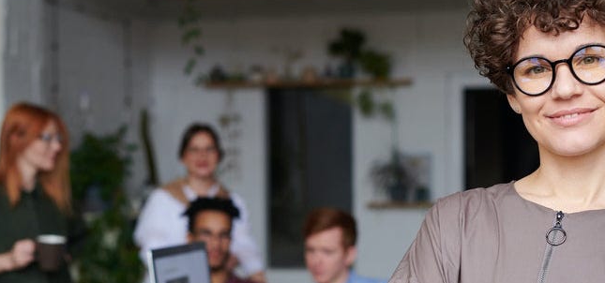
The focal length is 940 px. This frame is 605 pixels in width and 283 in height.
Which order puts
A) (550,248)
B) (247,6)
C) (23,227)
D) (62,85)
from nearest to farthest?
1. (550,248)
2. (23,227)
3. (62,85)
4. (247,6)

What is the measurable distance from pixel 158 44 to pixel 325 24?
4.45 feet

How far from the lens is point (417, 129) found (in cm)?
691

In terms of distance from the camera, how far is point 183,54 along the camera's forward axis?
7349mm

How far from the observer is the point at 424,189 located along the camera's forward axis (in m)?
6.84

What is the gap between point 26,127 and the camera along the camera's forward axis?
329 cm

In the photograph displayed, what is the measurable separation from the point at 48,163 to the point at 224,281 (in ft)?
2.52

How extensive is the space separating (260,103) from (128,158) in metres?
1.19

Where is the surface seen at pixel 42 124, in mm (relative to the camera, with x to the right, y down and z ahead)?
(-918, -61, 3309)

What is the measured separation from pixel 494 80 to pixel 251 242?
2.97 meters

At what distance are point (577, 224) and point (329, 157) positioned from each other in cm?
586

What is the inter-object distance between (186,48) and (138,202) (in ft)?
4.59

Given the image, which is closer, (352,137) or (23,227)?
(23,227)

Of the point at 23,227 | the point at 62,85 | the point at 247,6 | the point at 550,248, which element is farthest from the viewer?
the point at 247,6

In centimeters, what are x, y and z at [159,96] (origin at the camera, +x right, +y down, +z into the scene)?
(-112, -36, 739)

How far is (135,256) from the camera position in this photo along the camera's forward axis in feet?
18.7

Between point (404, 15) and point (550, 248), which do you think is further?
point (404, 15)

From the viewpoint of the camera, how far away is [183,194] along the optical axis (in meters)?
4.36

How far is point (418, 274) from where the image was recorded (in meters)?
1.43

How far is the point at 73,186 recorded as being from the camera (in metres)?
5.85

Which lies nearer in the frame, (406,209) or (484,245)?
(484,245)

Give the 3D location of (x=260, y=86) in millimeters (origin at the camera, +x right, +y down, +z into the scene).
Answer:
(-320, -416, 7114)

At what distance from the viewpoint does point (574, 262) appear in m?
1.33
